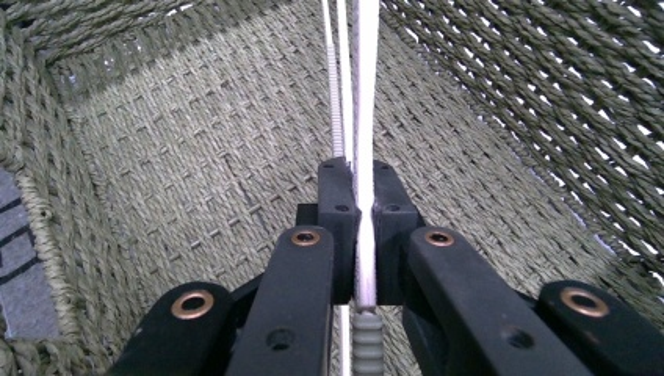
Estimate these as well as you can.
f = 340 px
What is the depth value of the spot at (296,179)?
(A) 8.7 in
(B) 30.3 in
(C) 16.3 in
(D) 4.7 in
A
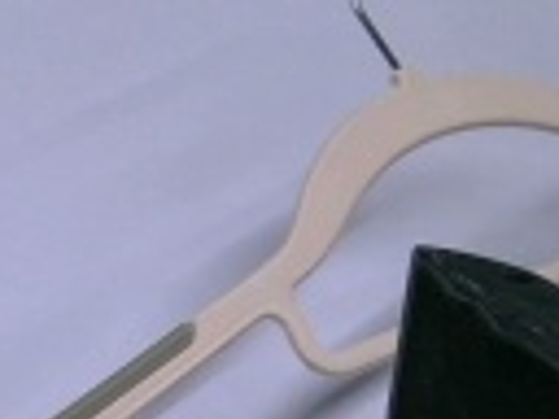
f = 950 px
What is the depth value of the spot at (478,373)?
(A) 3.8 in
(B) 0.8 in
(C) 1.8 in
A
